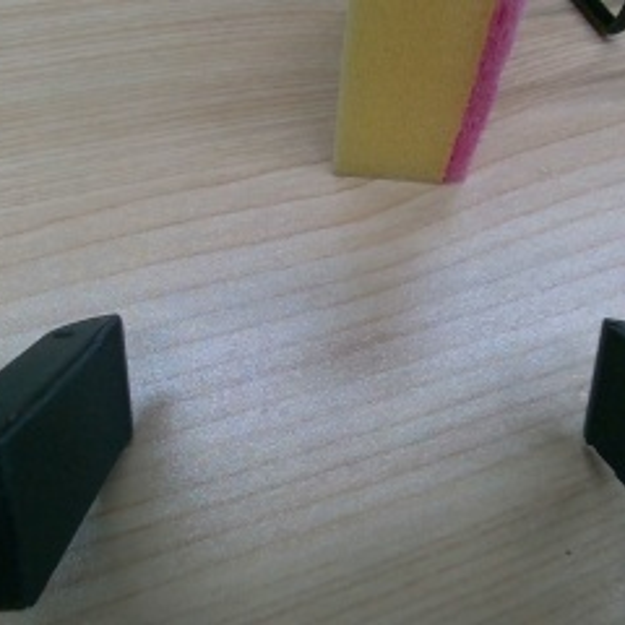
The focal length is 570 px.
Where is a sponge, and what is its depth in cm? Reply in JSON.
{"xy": [425, 45], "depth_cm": 10.1}
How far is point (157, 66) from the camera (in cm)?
15.0
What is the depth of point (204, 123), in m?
0.140
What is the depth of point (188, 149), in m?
0.136
